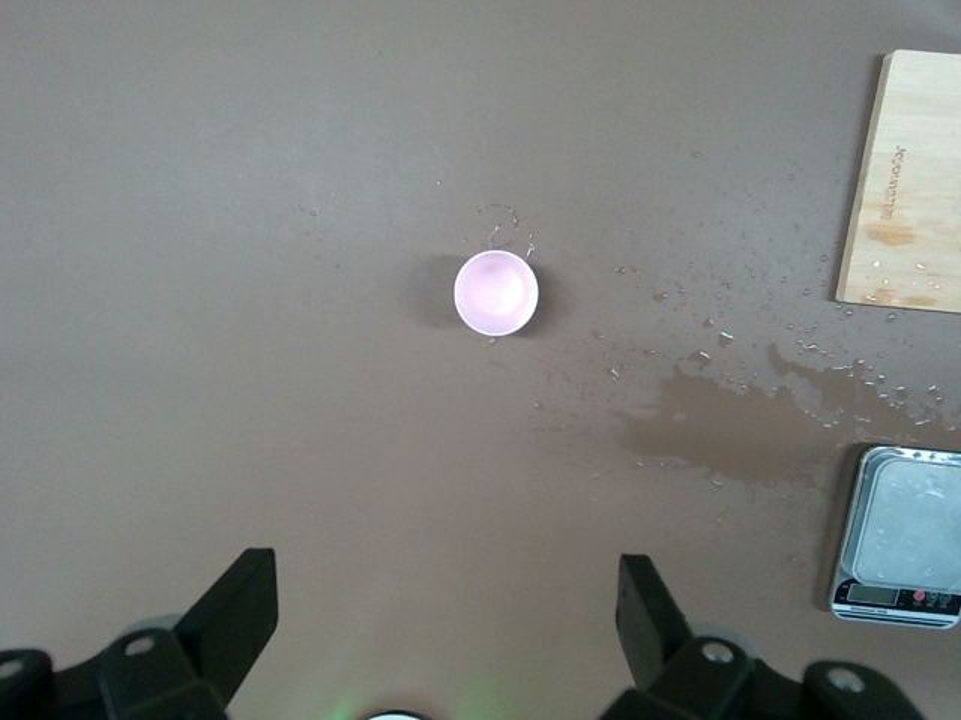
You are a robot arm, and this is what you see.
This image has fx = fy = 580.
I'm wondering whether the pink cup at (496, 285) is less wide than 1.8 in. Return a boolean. false
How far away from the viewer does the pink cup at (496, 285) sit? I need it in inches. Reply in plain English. I'd say 21.4 in.
